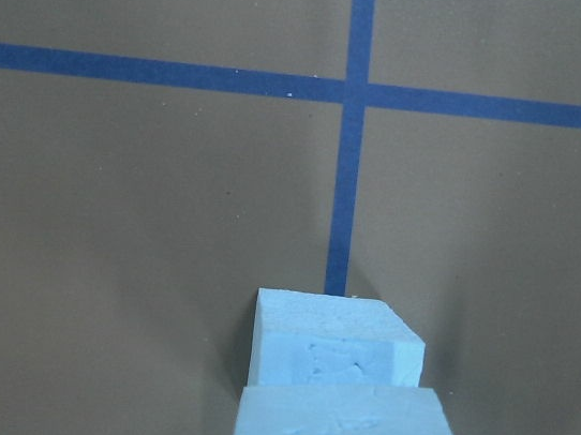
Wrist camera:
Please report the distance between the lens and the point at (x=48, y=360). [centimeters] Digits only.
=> 22.4
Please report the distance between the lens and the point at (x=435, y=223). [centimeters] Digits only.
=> 22.9
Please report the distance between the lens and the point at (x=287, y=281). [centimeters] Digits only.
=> 22.7
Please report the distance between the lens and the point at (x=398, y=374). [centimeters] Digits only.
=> 16.4
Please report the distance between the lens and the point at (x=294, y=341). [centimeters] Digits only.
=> 16.4
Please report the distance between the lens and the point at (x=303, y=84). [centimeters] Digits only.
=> 21.7
